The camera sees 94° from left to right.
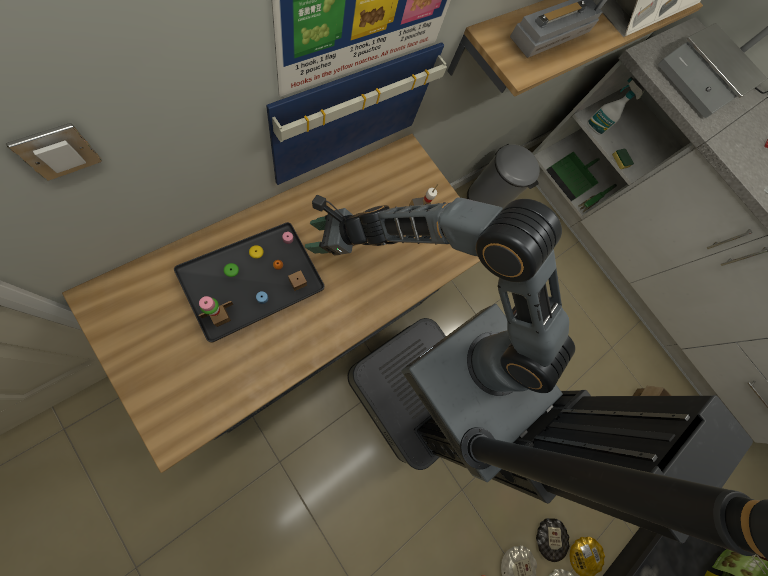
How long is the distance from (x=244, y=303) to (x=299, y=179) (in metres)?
0.40

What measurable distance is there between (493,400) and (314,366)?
45.5 cm

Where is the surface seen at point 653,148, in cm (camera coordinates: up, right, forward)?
(74.7, 144.3, 191.1)

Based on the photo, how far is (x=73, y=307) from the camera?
84.4 centimetres

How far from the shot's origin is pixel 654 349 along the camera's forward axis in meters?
2.15

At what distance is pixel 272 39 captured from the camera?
23.93 inches

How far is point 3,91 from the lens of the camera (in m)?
0.45

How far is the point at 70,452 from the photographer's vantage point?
4.600 feet

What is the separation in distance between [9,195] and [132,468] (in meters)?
1.29

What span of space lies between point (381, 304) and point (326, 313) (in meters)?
0.16

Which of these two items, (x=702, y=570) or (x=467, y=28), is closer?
(x=467, y=28)

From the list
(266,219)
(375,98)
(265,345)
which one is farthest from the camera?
(266,219)

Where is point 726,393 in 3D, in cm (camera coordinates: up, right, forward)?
(-56.7, 184.0, 191.7)

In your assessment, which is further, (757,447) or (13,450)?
(757,447)

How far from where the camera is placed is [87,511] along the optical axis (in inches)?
53.62

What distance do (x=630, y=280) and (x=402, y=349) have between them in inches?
57.05

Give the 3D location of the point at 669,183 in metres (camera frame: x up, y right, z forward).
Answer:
(0.479, 1.308, 1.635)

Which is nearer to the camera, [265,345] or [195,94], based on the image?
[195,94]

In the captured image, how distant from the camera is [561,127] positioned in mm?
1955

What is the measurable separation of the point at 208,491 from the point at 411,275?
125.1 centimetres

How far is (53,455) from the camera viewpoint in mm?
1388

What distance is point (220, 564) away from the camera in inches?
55.22

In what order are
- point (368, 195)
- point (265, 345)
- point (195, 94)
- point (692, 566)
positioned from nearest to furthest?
point (195, 94), point (265, 345), point (368, 195), point (692, 566)
